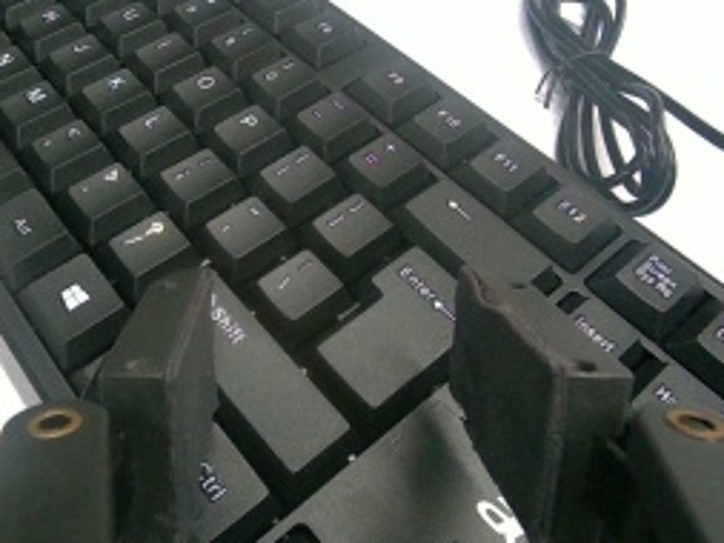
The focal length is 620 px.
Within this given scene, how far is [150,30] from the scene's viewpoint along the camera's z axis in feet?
0.553

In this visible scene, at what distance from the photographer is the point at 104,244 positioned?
133mm

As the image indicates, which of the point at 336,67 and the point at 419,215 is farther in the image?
the point at 336,67

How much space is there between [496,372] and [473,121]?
3.61 inches

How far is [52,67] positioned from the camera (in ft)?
0.521

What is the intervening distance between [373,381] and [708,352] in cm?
6.6

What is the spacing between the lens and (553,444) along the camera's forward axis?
0.238 ft

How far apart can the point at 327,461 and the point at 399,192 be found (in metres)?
0.064

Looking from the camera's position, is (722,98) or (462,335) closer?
(462,335)

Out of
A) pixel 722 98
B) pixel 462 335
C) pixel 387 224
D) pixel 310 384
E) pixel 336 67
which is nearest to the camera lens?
pixel 462 335

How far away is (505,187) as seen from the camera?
0.148 m

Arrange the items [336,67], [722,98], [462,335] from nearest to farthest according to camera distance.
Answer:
[462,335] → [336,67] → [722,98]

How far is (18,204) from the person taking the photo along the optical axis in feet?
0.433

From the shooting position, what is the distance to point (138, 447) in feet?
0.227

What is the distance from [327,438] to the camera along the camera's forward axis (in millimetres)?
111

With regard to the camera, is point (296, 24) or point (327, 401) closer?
point (327, 401)

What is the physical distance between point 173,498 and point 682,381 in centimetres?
10.0

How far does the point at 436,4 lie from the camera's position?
0.228 m

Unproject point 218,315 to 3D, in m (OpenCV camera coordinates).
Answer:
(-0.029, 0.009, 0.122)

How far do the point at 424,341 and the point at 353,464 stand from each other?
2.8 cm

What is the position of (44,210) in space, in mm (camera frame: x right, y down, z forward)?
(-71, -14, 132)

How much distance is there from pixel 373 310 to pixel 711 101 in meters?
0.152

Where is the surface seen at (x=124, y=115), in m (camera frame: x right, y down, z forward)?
(-0.060, -0.040, 0.151)
